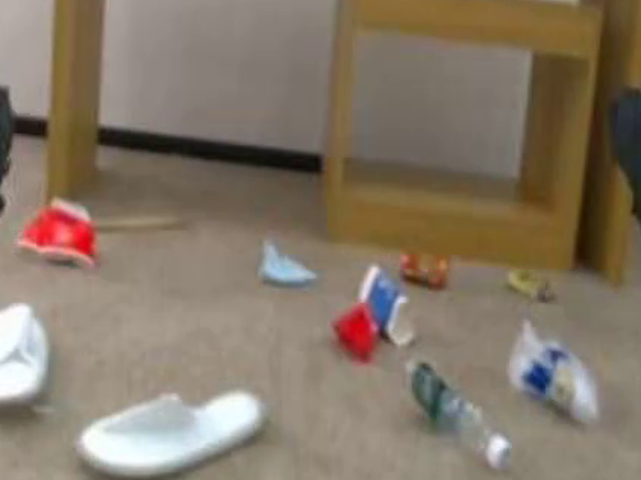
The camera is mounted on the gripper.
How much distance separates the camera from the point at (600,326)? About 148.6 cm
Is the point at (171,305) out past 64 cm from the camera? Yep
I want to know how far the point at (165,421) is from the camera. About 90.6 cm
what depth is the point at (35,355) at About 102.0 cm
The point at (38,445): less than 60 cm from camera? Nope
